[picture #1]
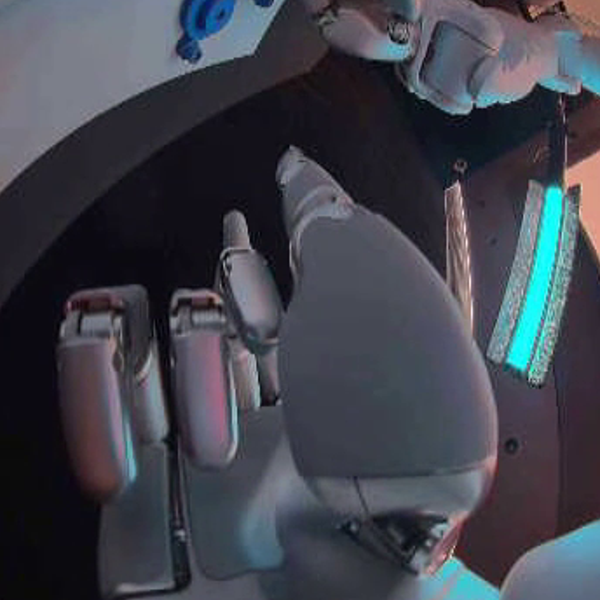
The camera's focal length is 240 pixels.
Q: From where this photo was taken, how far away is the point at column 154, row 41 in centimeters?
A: ~12.5 centimetres
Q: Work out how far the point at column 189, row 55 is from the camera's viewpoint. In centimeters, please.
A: ~15.9 centimetres
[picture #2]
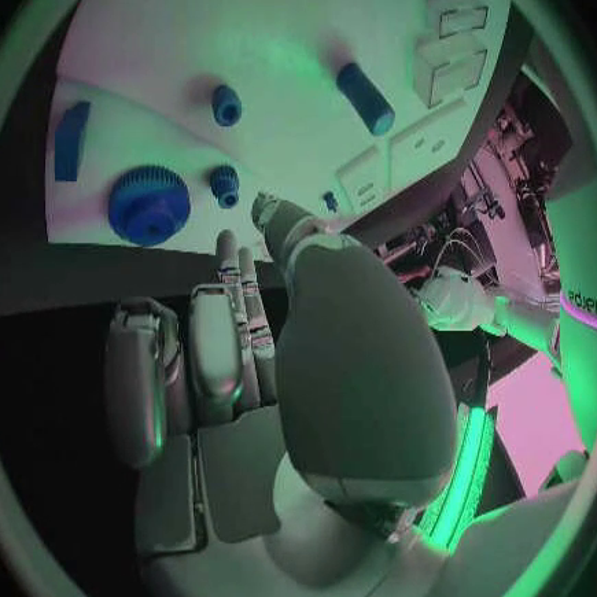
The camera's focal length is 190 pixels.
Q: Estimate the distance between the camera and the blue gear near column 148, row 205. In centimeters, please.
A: ~8.8 centimetres
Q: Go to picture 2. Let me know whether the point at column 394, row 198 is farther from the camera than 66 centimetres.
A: no
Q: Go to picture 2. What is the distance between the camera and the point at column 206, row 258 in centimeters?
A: ~22.1 centimetres
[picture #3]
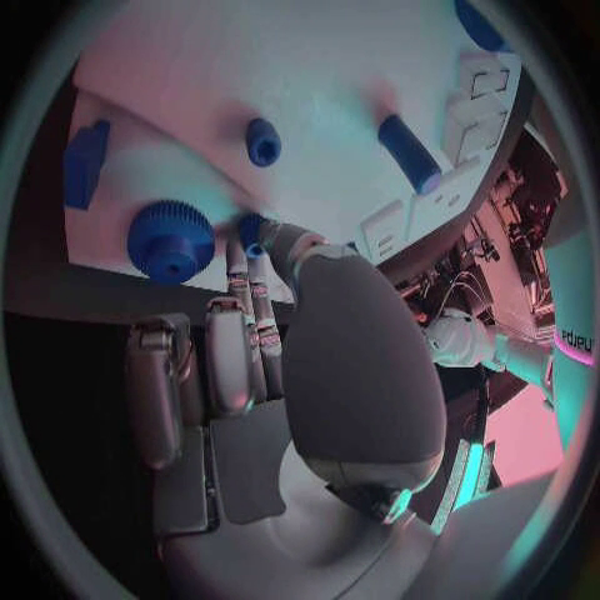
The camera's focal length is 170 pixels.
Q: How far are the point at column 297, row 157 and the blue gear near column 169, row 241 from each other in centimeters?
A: ~8.2 centimetres
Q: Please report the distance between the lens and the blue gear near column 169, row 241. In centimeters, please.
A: ~8.1 centimetres
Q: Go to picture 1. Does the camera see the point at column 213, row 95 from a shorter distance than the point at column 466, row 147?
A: yes
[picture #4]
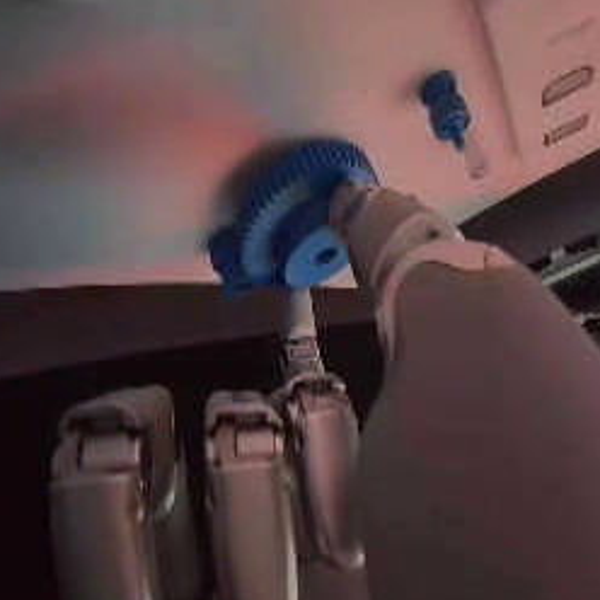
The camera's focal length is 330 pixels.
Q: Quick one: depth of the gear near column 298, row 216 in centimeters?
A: ~13.6 centimetres
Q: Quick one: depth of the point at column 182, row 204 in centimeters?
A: ~12.0 centimetres
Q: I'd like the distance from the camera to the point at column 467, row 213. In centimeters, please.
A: ~21.6 centimetres
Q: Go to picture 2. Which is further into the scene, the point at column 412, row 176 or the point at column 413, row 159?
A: the point at column 412, row 176
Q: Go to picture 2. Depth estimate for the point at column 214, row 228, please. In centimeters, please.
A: ~17.5 centimetres
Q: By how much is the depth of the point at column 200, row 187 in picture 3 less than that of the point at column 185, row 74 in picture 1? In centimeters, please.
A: 13.2 centimetres
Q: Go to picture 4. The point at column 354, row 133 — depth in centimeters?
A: ~11.6 centimetres
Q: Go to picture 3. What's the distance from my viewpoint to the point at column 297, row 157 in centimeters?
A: ~7.7 centimetres
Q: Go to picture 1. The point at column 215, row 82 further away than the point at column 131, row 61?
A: yes
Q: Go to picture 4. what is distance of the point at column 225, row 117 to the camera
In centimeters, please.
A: ~9.2 centimetres
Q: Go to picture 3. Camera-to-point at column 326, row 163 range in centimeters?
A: ~8.4 centimetres
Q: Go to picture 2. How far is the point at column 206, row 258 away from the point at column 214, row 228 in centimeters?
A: ~5.8 centimetres
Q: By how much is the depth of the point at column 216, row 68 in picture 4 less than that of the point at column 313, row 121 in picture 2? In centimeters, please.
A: 2.7 centimetres
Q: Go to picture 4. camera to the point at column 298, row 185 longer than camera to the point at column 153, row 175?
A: yes
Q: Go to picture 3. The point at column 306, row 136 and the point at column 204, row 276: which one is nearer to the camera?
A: the point at column 306, row 136
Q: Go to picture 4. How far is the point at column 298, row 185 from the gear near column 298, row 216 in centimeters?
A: ~1.3 centimetres
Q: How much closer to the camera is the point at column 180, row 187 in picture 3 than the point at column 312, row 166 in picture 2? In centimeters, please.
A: 8.2 centimetres
